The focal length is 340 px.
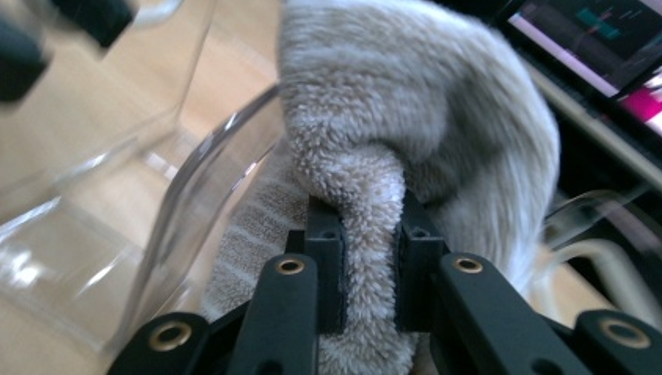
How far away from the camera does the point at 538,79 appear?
1401mm

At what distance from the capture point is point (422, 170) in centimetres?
8.9

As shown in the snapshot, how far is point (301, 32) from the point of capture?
0.268 ft

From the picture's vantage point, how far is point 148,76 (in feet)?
0.896

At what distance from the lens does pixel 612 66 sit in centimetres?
148.0

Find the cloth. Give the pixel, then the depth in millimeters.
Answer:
(407, 99), 81 millimeters

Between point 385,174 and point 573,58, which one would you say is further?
point 573,58

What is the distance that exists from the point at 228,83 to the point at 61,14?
220mm

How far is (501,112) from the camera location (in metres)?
0.077

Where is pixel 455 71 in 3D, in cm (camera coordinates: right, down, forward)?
(2.9, -2.7, 7.8)

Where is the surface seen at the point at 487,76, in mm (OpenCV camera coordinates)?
(35, -25, 76)

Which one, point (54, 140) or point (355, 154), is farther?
point (54, 140)

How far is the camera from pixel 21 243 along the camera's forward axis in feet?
0.506

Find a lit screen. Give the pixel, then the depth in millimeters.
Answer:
(611,46), 1461 millimeters

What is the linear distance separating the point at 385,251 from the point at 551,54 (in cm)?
189.6

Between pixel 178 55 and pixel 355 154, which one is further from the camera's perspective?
pixel 178 55

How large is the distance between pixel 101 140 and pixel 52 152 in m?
0.027

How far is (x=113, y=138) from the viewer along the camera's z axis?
0.217 metres

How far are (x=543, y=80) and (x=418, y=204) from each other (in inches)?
65.37
